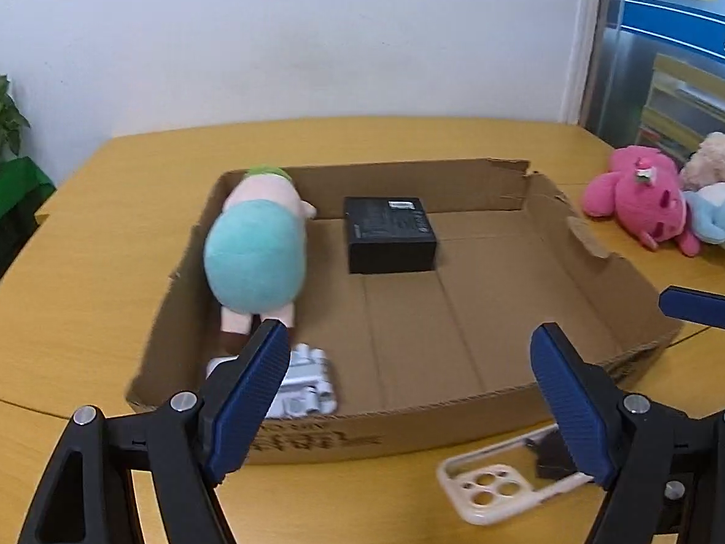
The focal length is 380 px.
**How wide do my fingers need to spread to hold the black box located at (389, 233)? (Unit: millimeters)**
93 mm.

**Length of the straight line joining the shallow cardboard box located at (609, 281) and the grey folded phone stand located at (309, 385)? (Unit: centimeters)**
30.9 cm.

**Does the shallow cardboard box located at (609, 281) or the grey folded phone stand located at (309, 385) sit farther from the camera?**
The shallow cardboard box.

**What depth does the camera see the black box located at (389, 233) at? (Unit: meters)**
0.403 m.

